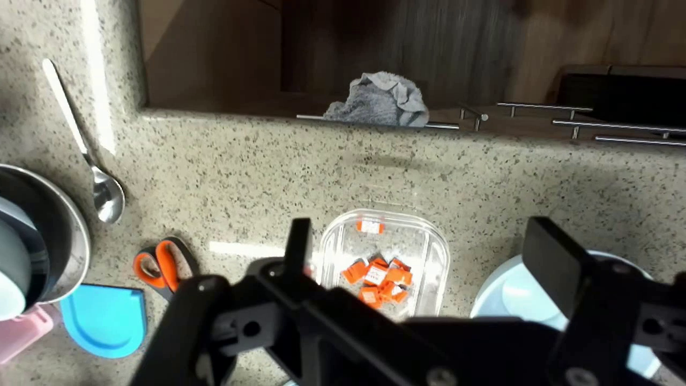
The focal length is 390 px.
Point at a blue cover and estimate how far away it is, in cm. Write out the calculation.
Location: (103, 310)
Edges: (63, 317), (145, 325)
Apparent size = √((145 − 63)² + (325 − 317)²) = 82 px
Actual size ≈ 10.7 cm
Distance from the camera = focal length × actual size ÷ apparent size = 390 × 10.7 ÷ 82 = 50.9 cm
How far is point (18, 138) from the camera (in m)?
0.446
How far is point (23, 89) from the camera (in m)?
0.428
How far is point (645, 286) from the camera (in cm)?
11.1
